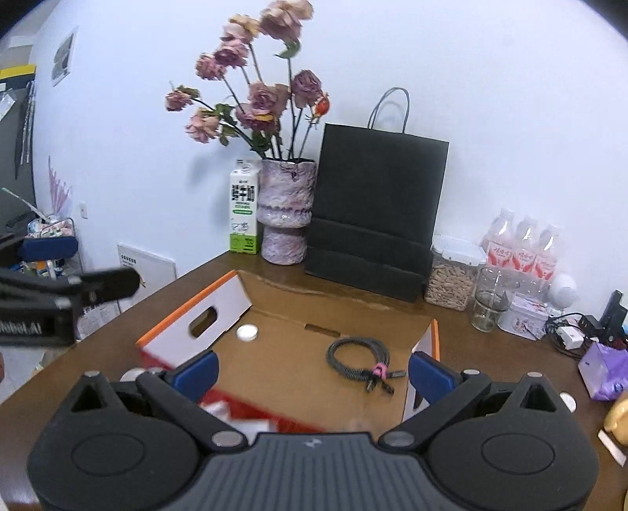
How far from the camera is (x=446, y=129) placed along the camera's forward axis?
51.9 centimetres

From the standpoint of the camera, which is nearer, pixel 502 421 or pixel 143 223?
pixel 502 421

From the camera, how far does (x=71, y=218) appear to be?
4.144 feet

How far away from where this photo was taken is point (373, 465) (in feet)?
0.156

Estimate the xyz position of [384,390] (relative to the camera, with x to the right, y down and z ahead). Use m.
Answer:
(0.092, 0.142, 0.364)

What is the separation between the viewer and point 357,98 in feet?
1.842

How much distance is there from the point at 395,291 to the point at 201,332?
387 millimetres

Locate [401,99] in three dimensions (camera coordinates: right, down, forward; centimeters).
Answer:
(18.9, -40.3, 52.8)

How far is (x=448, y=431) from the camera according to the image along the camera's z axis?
5.6 cm

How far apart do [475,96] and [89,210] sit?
1677mm

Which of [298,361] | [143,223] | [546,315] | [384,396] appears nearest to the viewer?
[384,396]

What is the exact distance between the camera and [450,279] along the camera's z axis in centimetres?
54.5

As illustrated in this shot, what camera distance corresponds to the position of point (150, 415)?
2.95 inches

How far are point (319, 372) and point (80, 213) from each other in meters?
1.633

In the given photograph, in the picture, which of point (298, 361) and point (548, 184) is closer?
point (298, 361)

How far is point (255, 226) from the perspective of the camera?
697mm

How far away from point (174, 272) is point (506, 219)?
1.080 metres

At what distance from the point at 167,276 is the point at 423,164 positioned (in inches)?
38.93

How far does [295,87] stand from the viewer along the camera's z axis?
17.09 inches

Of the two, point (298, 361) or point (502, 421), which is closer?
point (502, 421)

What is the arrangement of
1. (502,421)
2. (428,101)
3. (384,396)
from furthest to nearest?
(428,101)
(384,396)
(502,421)

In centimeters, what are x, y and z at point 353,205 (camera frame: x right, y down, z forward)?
(7.7, -15.7, 56.8)

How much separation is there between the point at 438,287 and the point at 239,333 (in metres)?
0.398
